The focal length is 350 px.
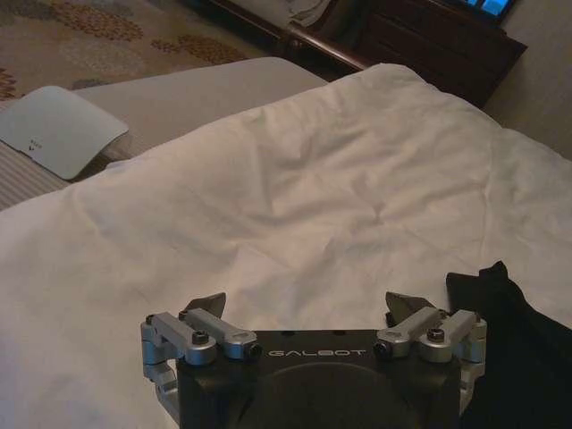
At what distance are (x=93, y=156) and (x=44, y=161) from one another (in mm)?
80

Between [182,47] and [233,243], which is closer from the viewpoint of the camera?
[233,243]

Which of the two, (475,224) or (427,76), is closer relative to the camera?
(475,224)

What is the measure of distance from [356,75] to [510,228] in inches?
25.92

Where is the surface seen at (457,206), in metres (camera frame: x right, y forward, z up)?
(0.313, 0.652, 0.023)

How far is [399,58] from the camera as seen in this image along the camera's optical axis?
2738mm

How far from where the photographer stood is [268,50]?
305.7cm

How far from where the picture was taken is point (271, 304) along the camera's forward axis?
349 mm

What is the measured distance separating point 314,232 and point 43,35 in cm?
218.6

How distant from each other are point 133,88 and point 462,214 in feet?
2.732

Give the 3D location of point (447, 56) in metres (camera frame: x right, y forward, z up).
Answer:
(1.182, 2.605, 1.208)

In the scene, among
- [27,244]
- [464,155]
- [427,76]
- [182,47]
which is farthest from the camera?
[427,76]

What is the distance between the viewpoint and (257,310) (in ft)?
1.115

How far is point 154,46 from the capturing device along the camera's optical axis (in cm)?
227.9

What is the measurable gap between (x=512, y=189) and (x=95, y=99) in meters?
1.008

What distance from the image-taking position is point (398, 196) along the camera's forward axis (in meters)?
0.617

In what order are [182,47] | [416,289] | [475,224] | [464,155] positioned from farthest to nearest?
[182,47] > [464,155] > [475,224] > [416,289]

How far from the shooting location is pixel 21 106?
0.638 metres

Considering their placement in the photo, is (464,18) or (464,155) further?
(464,18)

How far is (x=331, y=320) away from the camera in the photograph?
0.365 m

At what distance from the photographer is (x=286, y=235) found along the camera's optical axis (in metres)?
0.437

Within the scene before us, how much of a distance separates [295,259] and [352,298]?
0.253 ft

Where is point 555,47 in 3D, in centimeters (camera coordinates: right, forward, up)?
(204.3, 268.8, 131.3)
